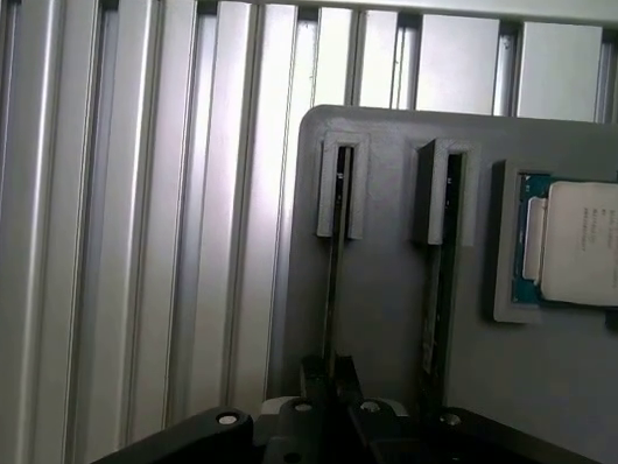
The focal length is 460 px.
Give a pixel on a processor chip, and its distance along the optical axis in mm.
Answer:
[599, 244], 161 mm

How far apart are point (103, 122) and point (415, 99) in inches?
4.94

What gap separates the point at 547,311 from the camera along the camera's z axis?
175 millimetres

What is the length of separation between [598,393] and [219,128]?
177 mm

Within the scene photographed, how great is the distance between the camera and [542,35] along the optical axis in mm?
182

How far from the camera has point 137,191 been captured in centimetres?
18.1

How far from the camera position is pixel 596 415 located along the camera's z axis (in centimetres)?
17.6

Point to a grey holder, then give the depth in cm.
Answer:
(384,299), 17.5 cm

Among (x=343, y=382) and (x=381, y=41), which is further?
(x=381, y=41)

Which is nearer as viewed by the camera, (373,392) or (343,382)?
(343,382)

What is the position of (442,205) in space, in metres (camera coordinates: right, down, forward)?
(0.044, -0.009, 0.152)

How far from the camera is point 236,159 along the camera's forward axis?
18.1cm

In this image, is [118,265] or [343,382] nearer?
[343,382]

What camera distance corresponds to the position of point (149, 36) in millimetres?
181

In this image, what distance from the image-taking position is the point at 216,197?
18.1 centimetres

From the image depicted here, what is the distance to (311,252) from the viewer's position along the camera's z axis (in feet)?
0.576

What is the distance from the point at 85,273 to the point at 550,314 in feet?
0.599

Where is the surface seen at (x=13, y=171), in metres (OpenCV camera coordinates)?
(-0.120, -0.024, 0.180)

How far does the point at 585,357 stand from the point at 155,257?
17.0cm

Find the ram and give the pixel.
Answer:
[335,262]
